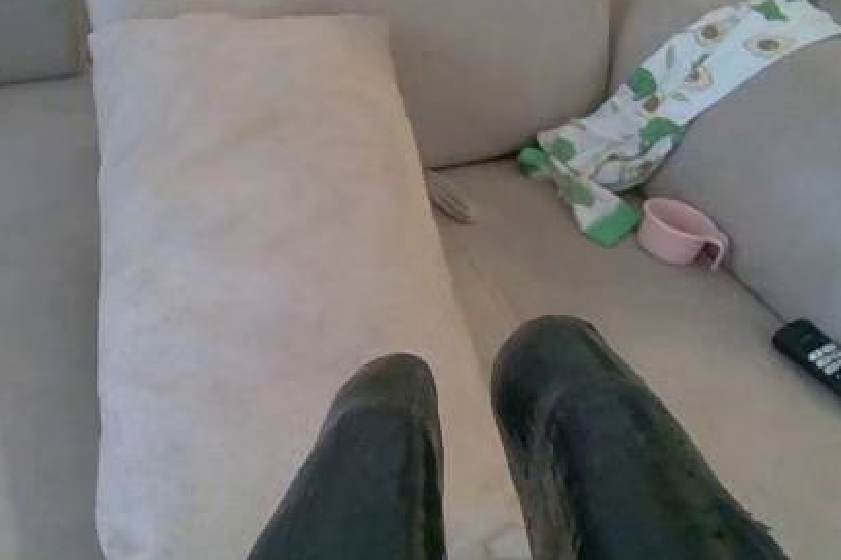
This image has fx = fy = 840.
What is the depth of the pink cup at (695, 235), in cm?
86.9
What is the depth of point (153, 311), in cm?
57.8
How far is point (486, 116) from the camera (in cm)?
96.0
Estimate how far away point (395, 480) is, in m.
0.070
